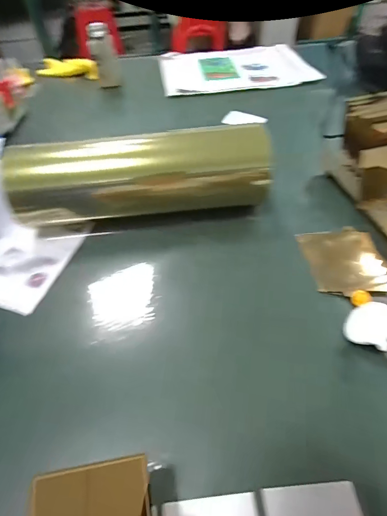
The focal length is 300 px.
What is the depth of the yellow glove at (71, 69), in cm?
81.2
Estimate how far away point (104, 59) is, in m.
0.71
